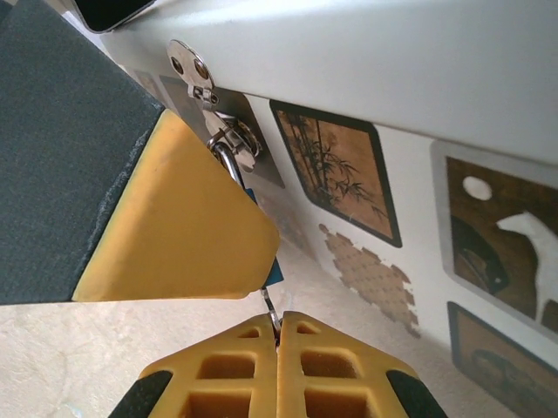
- What's the length of the vector from the surface at (106, 67) to the surface at (161, 178)? I need it in mm. No need to be exact.
- about 22 mm
- distance camera the surface at (292, 351)
I need it in mm. No need to be exact.
- about 71 mm
- Estimate the distance between the camera and the surface at (106, 67). I need it in mm. No need to be exact.
- about 61 mm
- How far is it from the surface at (331, 333) over to the surface at (172, 371)? I need it in mm. No need to be exact.
- about 36 mm
